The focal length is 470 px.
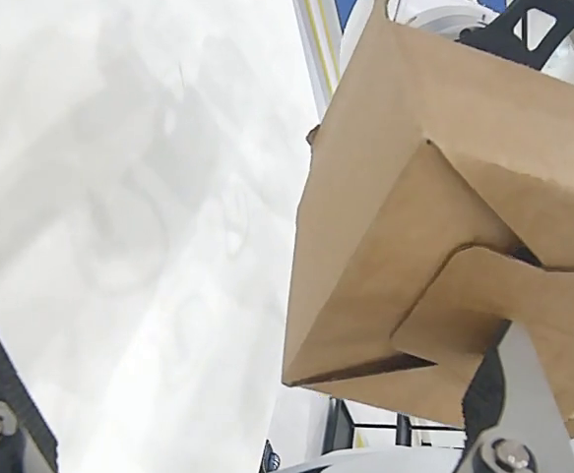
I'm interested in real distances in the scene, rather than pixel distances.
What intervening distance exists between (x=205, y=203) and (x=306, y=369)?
249 mm

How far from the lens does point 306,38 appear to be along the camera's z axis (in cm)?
293.5

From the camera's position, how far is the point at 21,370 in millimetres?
185

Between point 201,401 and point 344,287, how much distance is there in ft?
0.827

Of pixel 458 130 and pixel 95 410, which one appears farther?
pixel 95 410

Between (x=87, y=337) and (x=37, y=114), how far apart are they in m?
0.107

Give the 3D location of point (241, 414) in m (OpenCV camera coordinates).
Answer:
(-0.038, 0.152, 0.388)

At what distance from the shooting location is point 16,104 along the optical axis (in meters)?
0.204

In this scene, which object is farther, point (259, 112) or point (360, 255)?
point (259, 112)

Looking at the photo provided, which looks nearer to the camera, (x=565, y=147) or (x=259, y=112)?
(x=565, y=147)

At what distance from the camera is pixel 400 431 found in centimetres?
240.1

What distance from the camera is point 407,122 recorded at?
0.327 feet

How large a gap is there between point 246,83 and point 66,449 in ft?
1.179

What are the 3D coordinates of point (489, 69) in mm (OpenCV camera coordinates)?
(55, -45, 138)

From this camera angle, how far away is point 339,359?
0.126 meters

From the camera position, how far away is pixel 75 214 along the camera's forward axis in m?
0.228

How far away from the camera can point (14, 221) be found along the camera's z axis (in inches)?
7.62

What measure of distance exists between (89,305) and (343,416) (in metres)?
2.608

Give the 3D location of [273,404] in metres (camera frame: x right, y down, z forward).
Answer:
(-0.013, 0.168, 0.457)

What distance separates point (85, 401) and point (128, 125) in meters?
0.158

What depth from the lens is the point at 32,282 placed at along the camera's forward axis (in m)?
0.198

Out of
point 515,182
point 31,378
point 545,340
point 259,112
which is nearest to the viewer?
point 515,182

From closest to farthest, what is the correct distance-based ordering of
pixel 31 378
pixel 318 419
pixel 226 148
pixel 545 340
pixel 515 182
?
pixel 515 182 < pixel 545 340 < pixel 31 378 < pixel 226 148 < pixel 318 419
